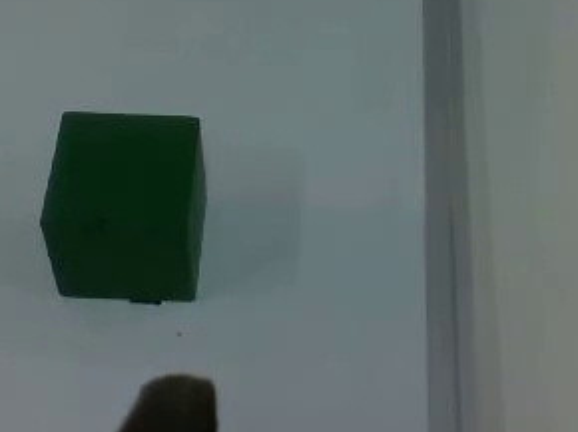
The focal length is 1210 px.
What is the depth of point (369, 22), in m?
0.53
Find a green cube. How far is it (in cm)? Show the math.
Location: (122, 217)
Edge pixels: (119, 296), (127, 115)
Apparent size = sqrt((127 - 119)^2 + (296 - 115)^2) = 181 px
True size ≈ 6.5 cm
Distance from the camera = focal length * true size / apparent size = 1210 * 6.5 / 181 = 43.5 cm
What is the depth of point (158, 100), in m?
0.50
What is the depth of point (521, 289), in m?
0.44
